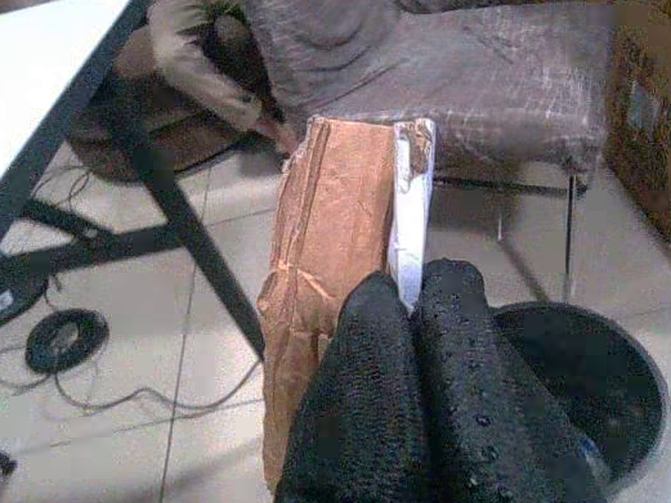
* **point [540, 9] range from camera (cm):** 83.7
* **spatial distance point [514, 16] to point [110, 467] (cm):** 102.1
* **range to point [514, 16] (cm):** 84.7
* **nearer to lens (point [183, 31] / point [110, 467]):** point [110, 467]
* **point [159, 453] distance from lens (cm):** 91.4
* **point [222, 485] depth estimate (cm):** 85.0
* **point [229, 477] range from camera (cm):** 85.5
